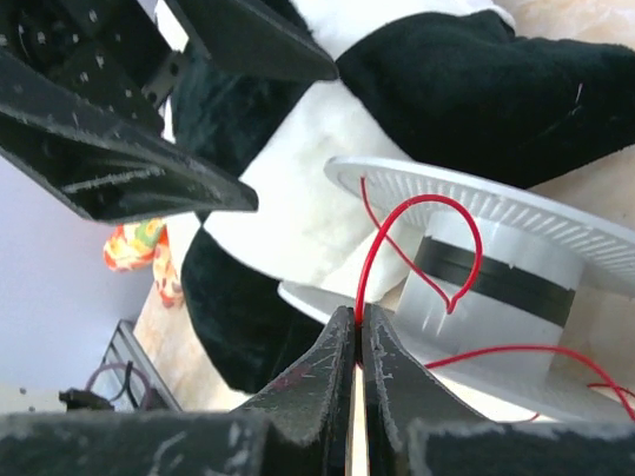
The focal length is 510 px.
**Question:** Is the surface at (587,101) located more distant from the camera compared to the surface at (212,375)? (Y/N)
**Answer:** N

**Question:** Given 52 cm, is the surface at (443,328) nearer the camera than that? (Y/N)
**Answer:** Y

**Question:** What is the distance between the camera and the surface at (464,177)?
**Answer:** Its depth is about 17.0 cm.

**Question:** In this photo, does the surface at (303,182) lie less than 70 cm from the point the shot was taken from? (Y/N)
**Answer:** Y

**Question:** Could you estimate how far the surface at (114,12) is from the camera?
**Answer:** It's about 22.5 cm away.

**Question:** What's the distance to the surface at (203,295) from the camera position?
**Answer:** It's 42.7 cm away.

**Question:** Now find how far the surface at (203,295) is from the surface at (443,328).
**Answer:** Straight line: 25.3 cm.

